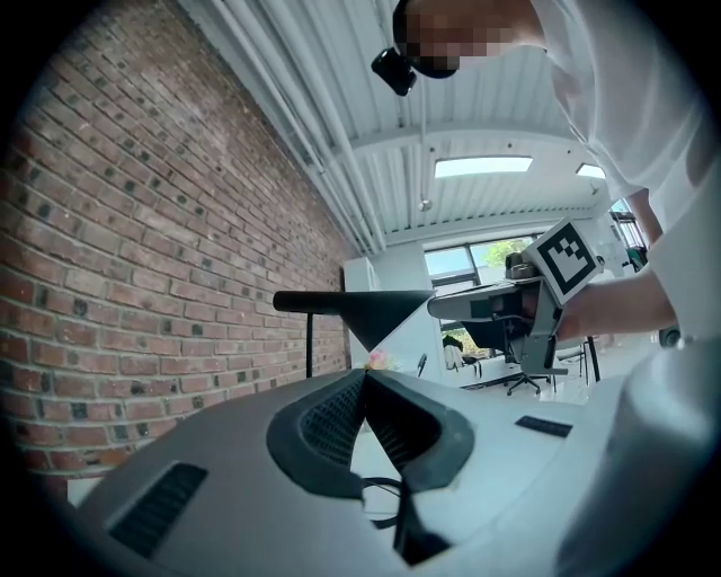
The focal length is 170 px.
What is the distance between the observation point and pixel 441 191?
89.02 inches

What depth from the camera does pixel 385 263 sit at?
3.187 m

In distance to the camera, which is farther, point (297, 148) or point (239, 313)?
point (297, 148)

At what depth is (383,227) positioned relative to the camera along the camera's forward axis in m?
3.082

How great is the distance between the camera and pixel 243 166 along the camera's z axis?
671 millimetres

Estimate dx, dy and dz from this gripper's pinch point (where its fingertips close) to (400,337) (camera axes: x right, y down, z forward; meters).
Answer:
(0.613, 0.813, 2.582)

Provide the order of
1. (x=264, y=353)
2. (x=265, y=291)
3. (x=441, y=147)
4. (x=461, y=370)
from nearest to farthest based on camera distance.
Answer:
(x=264, y=353) < (x=265, y=291) < (x=441, y=147) < (x=461, y=370)

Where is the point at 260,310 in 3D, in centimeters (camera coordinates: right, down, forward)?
(-47.9, 12.1, 72.8)

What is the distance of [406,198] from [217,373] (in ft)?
9.244

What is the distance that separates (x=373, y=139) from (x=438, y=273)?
257.2 centimetres

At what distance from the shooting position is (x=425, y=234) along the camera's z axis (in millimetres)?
3081

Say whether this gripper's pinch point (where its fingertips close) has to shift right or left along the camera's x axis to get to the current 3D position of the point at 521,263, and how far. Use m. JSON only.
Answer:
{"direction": "right", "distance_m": 0.181}

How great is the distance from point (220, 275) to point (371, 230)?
7.868 ft

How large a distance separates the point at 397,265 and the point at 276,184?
8.216ft

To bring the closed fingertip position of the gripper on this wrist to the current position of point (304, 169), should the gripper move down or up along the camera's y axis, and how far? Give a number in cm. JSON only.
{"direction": "up", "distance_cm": 114.6}

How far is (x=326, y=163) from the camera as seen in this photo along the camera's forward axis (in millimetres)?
1380

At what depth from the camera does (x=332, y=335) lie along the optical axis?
1.433 meters

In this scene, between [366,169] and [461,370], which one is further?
[461,370]

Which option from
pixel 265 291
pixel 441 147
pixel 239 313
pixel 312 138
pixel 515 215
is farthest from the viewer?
pixel 515 215

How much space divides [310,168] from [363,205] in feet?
3.007

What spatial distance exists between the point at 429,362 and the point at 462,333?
2.937ft

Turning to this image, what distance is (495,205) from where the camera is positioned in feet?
8.257

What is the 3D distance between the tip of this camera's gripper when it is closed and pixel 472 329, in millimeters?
161

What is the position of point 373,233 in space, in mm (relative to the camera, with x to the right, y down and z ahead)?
(176, -833, 2700)

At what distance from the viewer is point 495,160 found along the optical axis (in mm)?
1261

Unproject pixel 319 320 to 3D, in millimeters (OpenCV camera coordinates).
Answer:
(-330, 273, 1262)

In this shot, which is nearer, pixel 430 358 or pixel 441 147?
pixel 441 147
